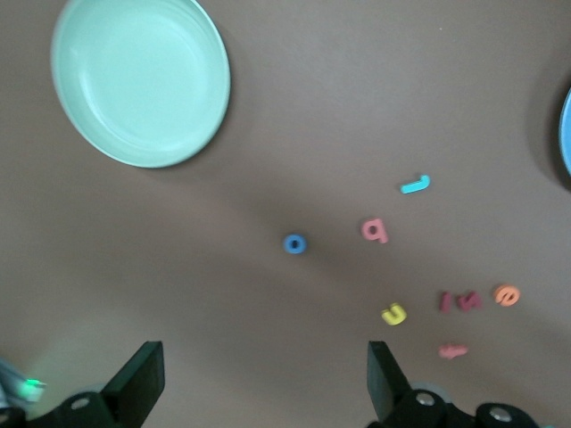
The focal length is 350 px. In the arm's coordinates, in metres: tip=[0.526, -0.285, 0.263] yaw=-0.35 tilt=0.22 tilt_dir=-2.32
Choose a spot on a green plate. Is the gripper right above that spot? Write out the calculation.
Green plate: at (141, 69)
Where the gripper would land: (298, 204)
Gap right in the image ≈ -0.177 m
Gap up in the image ≈ 0.160 m
Image right, in the arm's axes = (cos(yaw), sin(yaw)) = (cos(-0.35), sin(-0.35)) = (0.939, -0.343)
Image up, in the arm's axes = (-sin(yaw), cos(yaw)) = (0.343, 0.939)
Move = gap right · image right + gap up · image up = -0.177 · (0.939, -0.343) + 0.160 · (0.343, 0.939) = (-0.111, 0.211) m
Target = tip + move = (0.526, -0.285) + (-0.111, 0.211) = (0.415, -0.074) m
Distance to move = √((-0.111)² + 0.211²) = 0.238 m
Lined up (within 0.02 m)? 0.238 ≥ 0.02, so no
